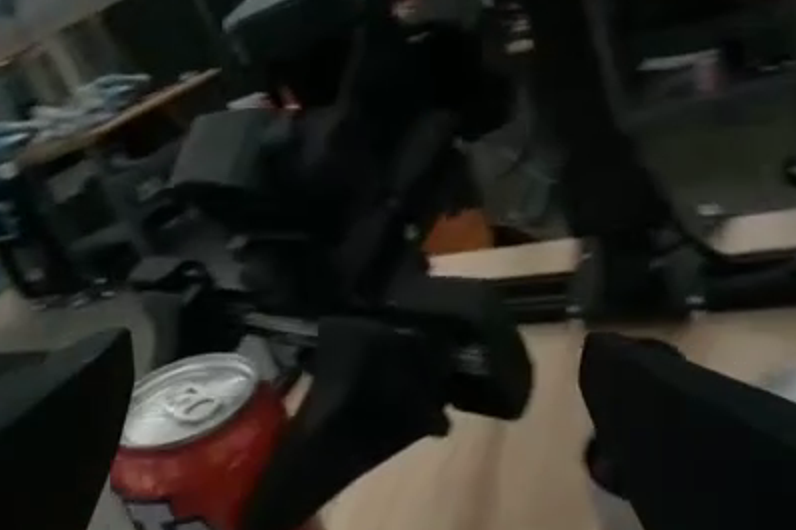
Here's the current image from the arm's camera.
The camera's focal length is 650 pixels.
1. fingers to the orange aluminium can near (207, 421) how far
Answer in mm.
115
